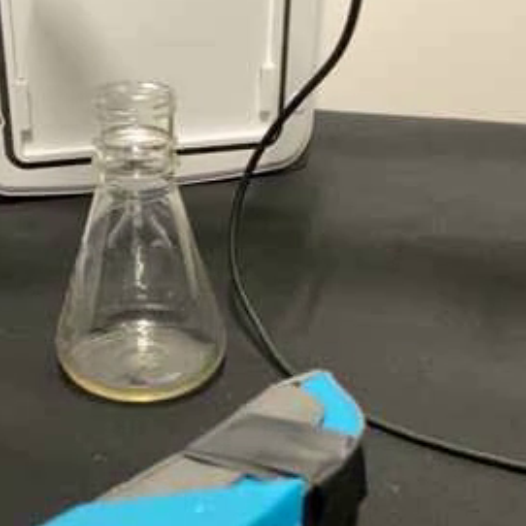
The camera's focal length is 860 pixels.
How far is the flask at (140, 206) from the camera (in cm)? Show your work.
Physical span ≈ 13.8 cm
Edges: (140, 82), (140, 400)
Span in pixels = 400 - 82 = 318 px
Depth = focal length · physical span / span in pixels = 860 · 13.8 / 318 = 37.3 cm
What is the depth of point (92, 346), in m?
0.38
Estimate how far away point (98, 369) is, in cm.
38.3
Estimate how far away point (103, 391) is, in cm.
38.5
